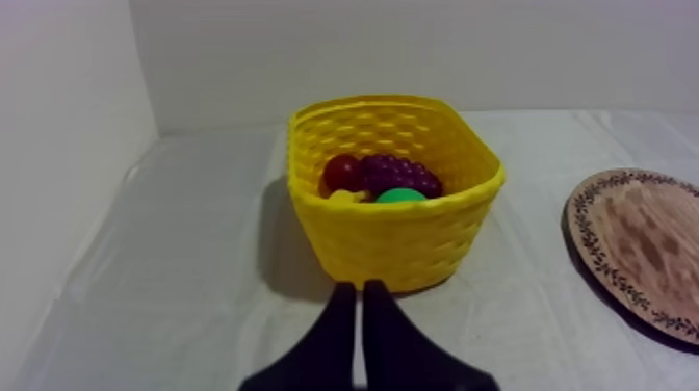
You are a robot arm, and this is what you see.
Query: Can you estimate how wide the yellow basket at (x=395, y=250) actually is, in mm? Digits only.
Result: 165
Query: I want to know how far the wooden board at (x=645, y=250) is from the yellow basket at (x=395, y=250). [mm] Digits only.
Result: 298
